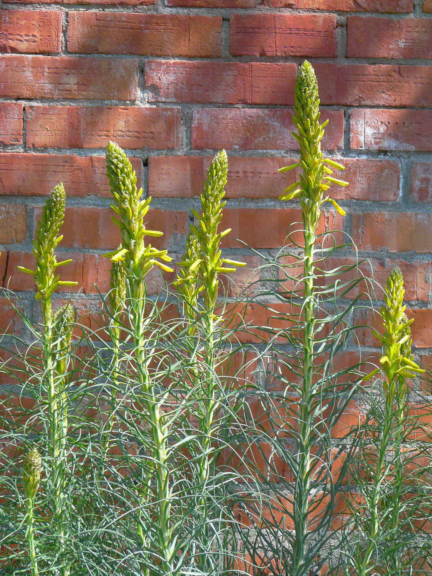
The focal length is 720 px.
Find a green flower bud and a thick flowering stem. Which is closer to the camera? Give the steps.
Green flower bud: pixel (310, 150), depth: about 101.5 cm
Thick flowering stem: pixel (137, 308), depth: about 91.0 cm
Compare the depths: 91.0 < 101.5
Closer to the camera: thick flowering stem
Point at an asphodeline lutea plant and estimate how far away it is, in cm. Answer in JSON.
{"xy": [204, 322], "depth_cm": 108.2}
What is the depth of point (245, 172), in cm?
149.9
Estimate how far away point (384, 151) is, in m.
1.513
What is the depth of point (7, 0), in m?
1.467
